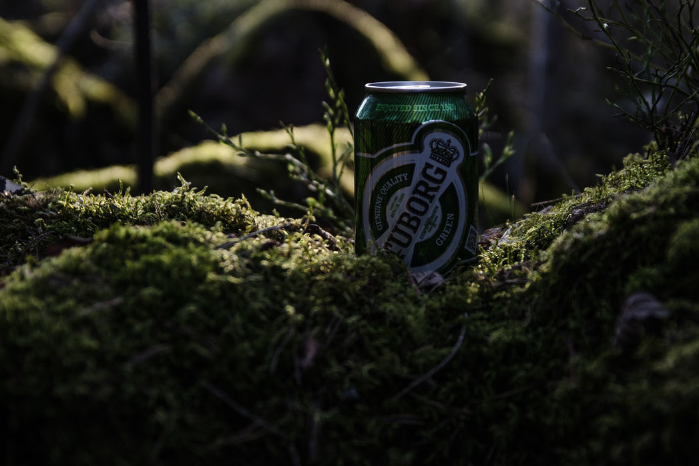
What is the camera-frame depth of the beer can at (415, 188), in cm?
71.0
